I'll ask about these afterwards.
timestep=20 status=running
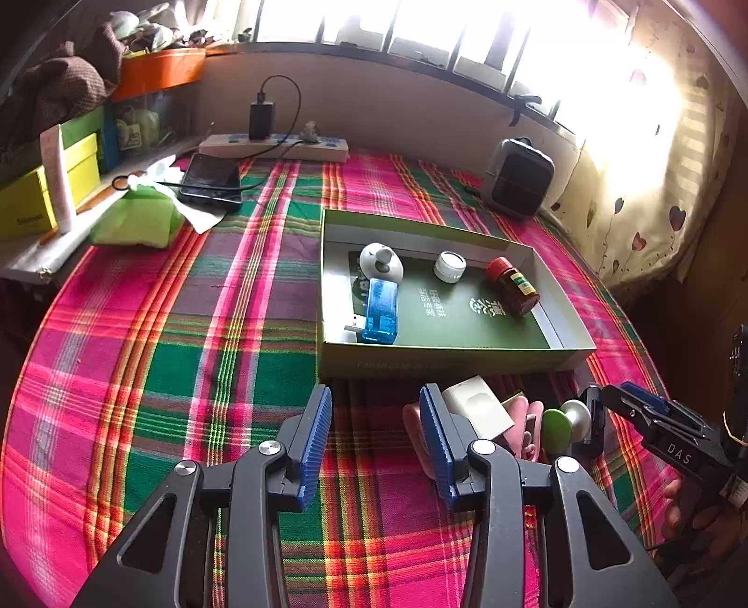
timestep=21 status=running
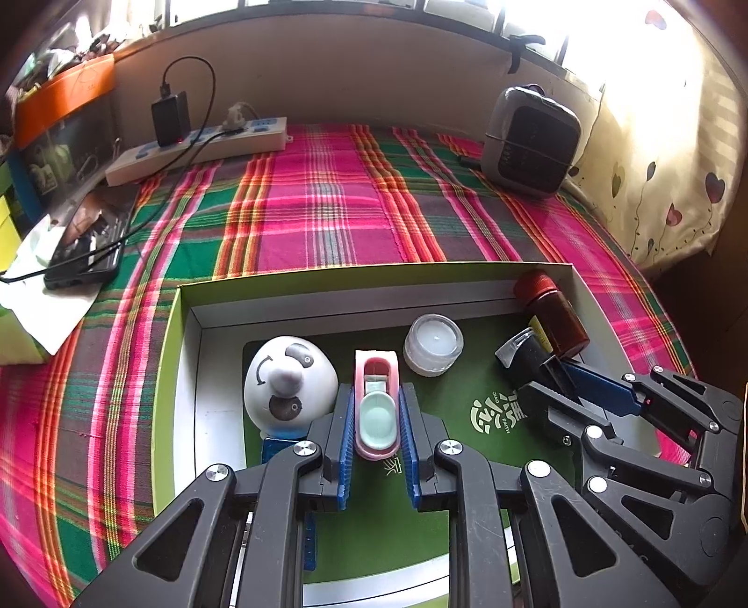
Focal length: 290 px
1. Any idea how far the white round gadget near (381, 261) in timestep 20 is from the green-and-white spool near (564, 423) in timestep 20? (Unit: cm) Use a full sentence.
Taking depth into account, the white round gadget near (381, 261) in timestep 20 and the green-and-white spool near (564, 423) in timestep 20 are 18.2 centimeters apart.
